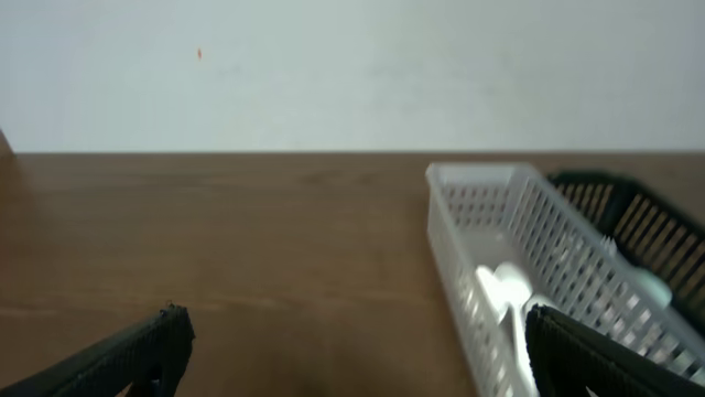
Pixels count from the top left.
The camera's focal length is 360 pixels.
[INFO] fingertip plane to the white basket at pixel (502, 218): 31.6 cm
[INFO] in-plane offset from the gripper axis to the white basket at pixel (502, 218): right: 18.3 cm / down: 14.4 cm
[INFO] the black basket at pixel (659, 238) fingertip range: 42.4 cm
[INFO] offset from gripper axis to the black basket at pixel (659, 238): right: 32.1 cm / down: 12.9 cm
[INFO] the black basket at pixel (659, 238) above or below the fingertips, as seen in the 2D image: above
